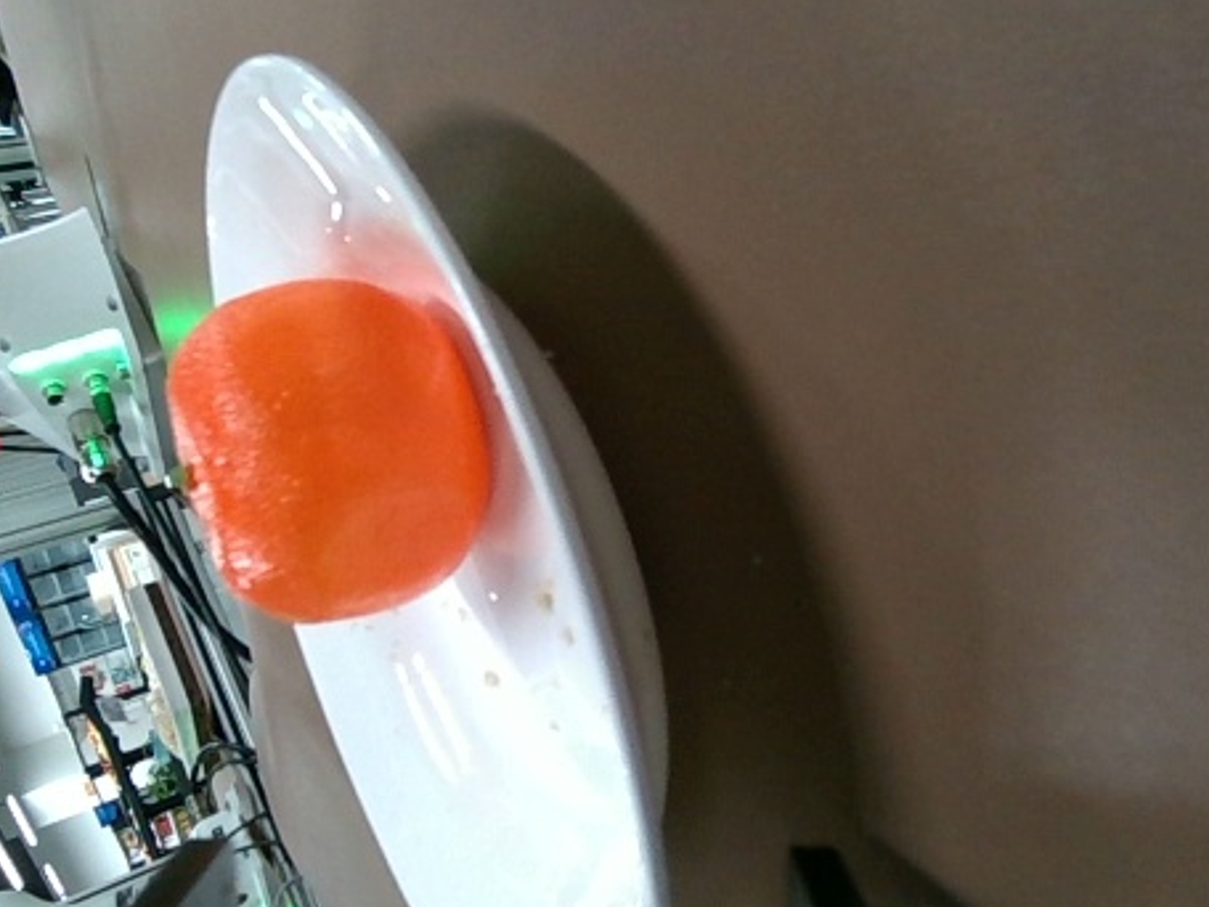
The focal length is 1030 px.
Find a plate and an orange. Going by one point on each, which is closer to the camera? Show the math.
Plate: at (526, 738), depth ≈ 23.1 cm
Orange: at (327, 454), depth ≈ 18.9 cm
Comparison: 18.9 < 23.1
Closer: orange
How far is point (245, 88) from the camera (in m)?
0.190
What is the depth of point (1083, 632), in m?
0.099
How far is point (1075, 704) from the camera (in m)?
0.102
